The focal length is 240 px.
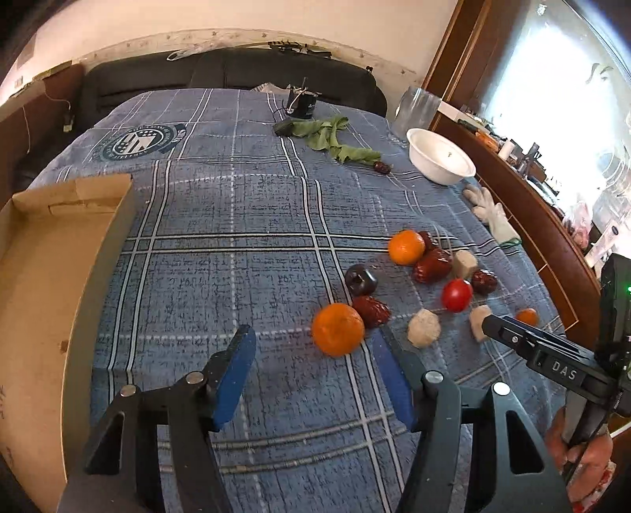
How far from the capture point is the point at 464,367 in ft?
0.547

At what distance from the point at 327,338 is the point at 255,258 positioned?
86mm

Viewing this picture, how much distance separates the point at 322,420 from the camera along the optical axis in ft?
0.403

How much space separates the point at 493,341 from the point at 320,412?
0.195 meters

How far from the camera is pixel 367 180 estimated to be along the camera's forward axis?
0.992 ft

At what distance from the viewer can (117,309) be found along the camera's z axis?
0.409 ft

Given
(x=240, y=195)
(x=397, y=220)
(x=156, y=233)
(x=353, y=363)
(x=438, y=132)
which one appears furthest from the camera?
(x=438, y=132)

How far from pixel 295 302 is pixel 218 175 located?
0.471ft

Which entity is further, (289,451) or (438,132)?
(438,132)

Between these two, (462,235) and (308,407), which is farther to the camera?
(462,235)

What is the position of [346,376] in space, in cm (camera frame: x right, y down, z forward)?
(2.1, 7.1, 14.4)

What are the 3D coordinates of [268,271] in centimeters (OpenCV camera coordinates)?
(-3.5, 0.4, 18.0)

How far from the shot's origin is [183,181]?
0.667 ft

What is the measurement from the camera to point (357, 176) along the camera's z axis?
29.6cm

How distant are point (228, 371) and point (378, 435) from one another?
106 millimetres

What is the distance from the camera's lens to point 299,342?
0.152 metres

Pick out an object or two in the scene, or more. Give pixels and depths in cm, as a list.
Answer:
- blue cloth [237, 221]: 20.4 cm

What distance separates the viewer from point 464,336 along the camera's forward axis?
0.188m
